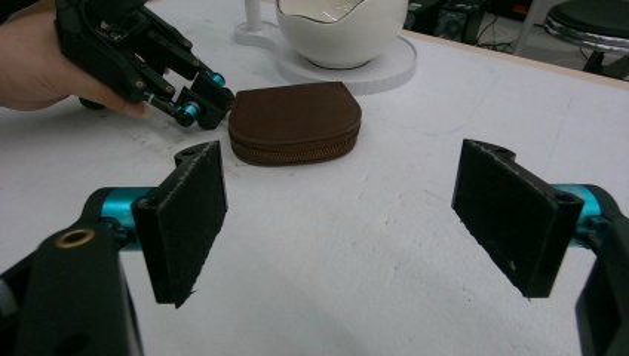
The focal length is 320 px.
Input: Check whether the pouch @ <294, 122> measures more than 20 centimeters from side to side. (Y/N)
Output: N
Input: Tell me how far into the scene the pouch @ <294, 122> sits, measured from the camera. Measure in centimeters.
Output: approx. 24.7 centimeters
